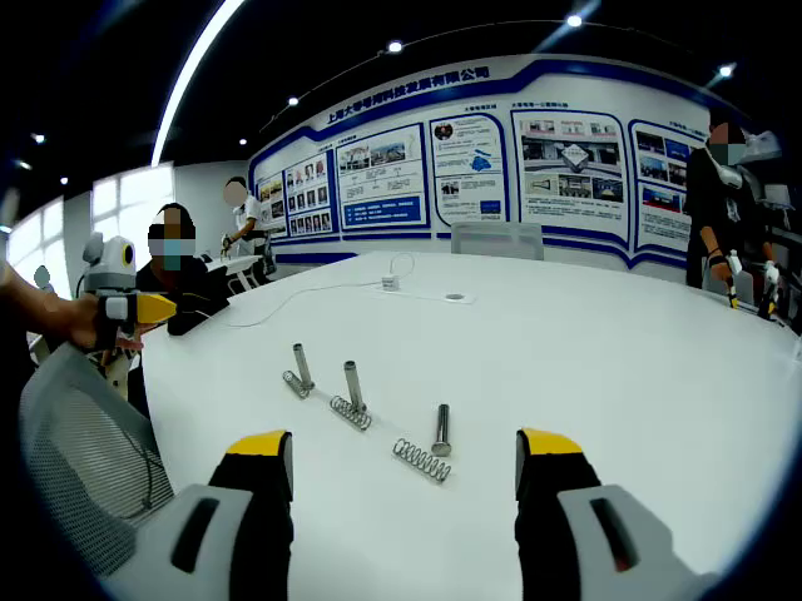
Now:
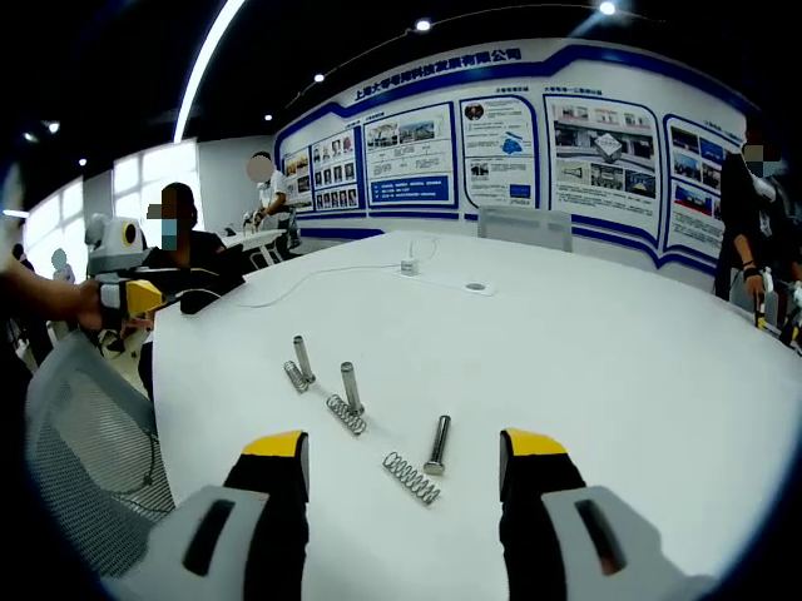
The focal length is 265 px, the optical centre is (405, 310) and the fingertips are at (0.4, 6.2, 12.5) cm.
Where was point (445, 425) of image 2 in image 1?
[445, 412]
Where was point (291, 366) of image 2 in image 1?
[289, 375]
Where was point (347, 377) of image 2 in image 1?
[350, 375]
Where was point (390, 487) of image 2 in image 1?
[401, 471]
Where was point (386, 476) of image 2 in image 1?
[397, 462]
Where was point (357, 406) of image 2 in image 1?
[360, 404]
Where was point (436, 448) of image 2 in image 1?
[440, 431]
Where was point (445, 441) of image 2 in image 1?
[447, 425]
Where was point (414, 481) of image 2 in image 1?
[425, 462]
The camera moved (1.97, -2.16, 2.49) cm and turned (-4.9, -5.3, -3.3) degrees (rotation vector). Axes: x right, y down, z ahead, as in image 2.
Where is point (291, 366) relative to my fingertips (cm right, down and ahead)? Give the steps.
Same point in image 1: (289, 375)
Lens distortion: small
Without the rotation = (289, 375) rotated by (4.9, 5.3, 3.3) degrees = (316, 344)
Parallax in x = 316 - 291 = 25 px
Pixels from centre = 316 - 405 = -89 px
Depth = (focal length * move right - pixels from centre * move ahead) / parallax = (265 * 1.97 - (-89) * 2.49) / 25 = (522.05 - (-221.61)) / 25 = 743.66 / 25 = 29.7 cm
Right of the camera ≈ -14.0 cm
Down from the camera ≈ 6.9 cm
Offset = (right, down, depth) - fingertips = (-14.0, 6.9, 29.7) - (0.4, 6.2, 12.5) = (-14.4, 0.7, 17.2) cm
Between the fingers? no
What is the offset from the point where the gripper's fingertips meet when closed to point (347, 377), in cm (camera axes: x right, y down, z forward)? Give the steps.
Same point in image 1: (350, 375)
Lens distortion: small
Without the rotation = (350, 375) rotated by (4.9, 5.3, 3.3) degrees = (373, 348)
Parallax in y = 348 - 377 = -29 px
Pixels from centre = 348 - 310 = 38 px
Depth = (focal length * move down - pixels from centre * move ahead) / parallax = (265 * (-2.16) - 38 * 2.49) / (-29) = (-572.4 - 94.62) / (-29) = -667.02 / (-29) = 23.0 cm
Right of the camera ≈ -5.2 cm
Down from the camera ≈ 6.1 cm
Offset = (right, down, depth) - fingertips = (-5.2, 6.1, 23.0) - (0.4, 6.2, 12.5) = (-5.6, -0.1, 10.5) cm
Between the fingers? no
